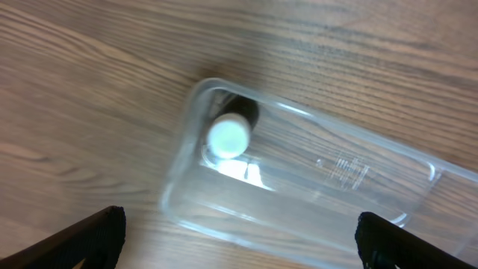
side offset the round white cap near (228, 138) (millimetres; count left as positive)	+7
